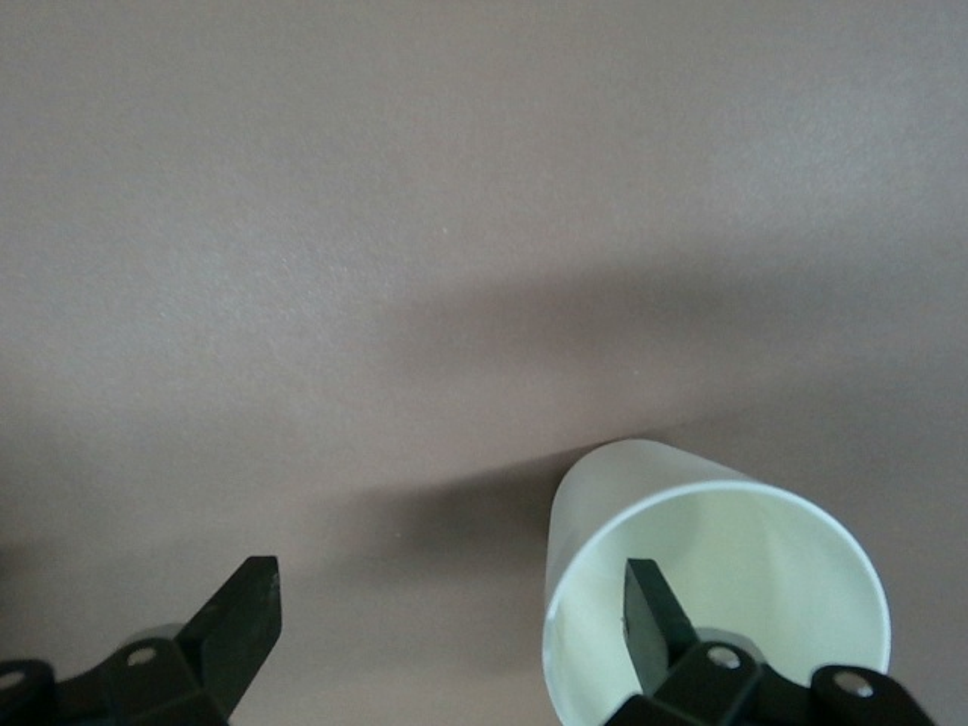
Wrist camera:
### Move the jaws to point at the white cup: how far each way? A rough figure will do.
Right by 9 centimeters, up by 0 centimeters.

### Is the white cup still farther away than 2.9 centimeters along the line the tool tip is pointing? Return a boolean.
False

